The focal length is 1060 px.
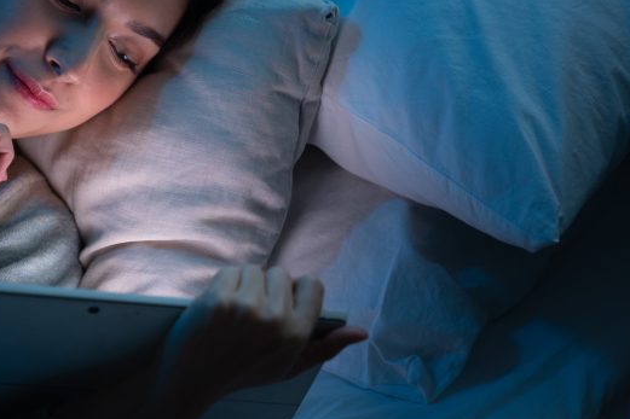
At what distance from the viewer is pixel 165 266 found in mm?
1012

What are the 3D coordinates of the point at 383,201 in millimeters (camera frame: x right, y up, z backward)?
(75, 10, -1175)

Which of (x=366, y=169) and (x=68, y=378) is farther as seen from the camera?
(x=366, y=169)

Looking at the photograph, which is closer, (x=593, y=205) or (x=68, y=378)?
(x=68, y=378)

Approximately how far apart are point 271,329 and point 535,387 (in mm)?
473

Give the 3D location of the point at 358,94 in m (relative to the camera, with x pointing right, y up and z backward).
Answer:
(0.04, 0.12, -1.07)

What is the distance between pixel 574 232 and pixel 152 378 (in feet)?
2.29

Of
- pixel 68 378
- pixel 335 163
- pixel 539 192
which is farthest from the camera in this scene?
pixel 335 163

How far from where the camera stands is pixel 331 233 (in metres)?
1.18

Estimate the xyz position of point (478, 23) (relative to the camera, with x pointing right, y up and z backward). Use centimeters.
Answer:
(15, 18, -102)

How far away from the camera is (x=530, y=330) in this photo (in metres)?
1.20

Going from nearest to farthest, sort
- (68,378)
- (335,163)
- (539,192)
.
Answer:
(68,378) < (539,192) < (335,163)

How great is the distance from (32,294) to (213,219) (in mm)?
382

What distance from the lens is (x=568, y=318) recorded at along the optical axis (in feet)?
3.98

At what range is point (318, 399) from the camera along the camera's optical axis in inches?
43.7

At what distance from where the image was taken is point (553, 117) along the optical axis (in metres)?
1.00

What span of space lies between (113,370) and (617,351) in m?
0.61

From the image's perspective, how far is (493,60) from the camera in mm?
1004

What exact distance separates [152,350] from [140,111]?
1.18 feet

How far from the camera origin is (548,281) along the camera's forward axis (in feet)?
4.16

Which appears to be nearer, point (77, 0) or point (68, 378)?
point (68, 378)

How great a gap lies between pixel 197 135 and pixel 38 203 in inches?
7.4

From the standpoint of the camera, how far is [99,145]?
3.57ft
